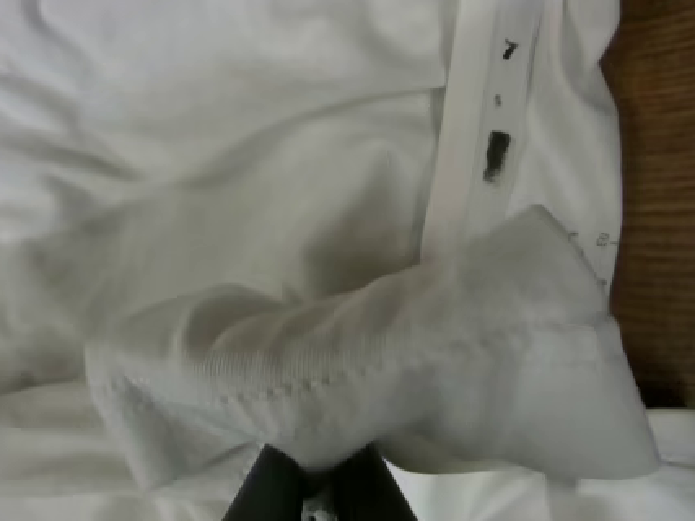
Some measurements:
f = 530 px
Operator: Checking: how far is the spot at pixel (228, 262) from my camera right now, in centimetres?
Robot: 18.0
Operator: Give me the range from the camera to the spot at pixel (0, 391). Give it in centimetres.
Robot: 22.8
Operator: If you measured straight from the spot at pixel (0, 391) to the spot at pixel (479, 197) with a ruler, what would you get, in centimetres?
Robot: 22.0
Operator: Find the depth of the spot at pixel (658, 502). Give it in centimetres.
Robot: 14.5
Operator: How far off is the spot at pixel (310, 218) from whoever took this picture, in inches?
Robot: 6.6
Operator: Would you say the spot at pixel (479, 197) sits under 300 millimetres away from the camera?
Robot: Yes.
